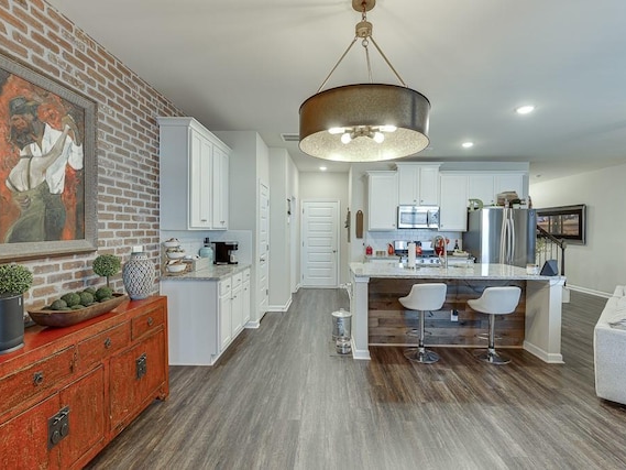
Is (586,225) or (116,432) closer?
(116,432)

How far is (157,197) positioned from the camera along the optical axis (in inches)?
132

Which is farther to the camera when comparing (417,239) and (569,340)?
(417,239)

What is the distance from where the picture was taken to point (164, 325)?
2.60 metres

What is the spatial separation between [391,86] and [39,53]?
83.5 inches

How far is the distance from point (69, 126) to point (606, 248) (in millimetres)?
8876

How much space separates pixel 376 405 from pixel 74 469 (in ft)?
6.35

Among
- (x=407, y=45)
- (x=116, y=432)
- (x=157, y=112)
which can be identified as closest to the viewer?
(x=116, y=432)

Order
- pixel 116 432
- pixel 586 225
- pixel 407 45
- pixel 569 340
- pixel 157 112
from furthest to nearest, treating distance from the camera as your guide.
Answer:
pixel 586 225 → pixel 569 340 → pixel 157 112 → pixel 407 45 → pixel 116 432

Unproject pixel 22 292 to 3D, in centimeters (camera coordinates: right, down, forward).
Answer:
(-137, 27, 154)

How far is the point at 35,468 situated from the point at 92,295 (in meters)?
0.89

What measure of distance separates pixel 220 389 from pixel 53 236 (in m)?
1.74

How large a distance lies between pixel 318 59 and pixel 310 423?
2761mm

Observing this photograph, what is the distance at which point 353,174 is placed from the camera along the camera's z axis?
248 inches

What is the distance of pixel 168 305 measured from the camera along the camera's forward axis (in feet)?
10.8

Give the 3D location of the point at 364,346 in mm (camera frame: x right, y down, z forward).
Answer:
(555, 1190, 3472)

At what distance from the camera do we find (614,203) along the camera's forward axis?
21.1ft

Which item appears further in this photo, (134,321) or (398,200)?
(398,200)

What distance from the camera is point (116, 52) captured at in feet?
8.41

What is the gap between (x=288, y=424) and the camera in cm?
231

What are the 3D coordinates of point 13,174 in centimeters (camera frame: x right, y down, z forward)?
(-163, -33, 178)

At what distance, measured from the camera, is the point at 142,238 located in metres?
3.09

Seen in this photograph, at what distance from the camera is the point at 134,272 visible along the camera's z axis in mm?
2455
